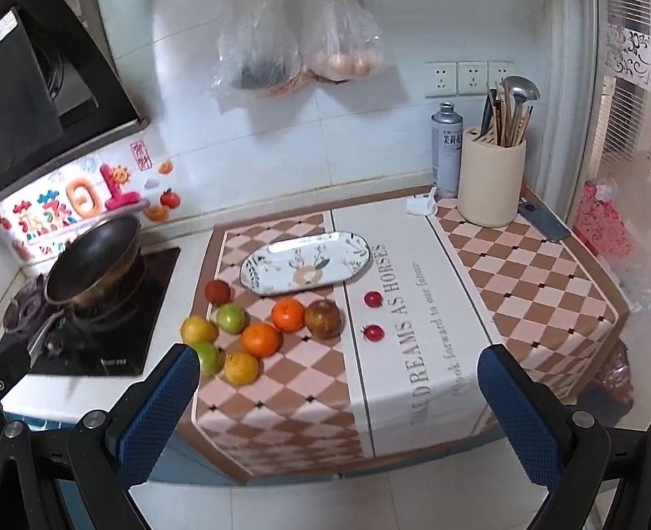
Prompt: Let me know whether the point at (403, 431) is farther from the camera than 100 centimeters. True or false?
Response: False.

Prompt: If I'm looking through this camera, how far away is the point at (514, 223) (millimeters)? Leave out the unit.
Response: 726

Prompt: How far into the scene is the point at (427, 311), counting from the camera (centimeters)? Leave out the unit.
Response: 59.5

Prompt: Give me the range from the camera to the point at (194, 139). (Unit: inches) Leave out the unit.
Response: 29.8

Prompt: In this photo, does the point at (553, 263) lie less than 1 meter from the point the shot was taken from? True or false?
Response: True.

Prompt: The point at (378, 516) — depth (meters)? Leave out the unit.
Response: 0.921

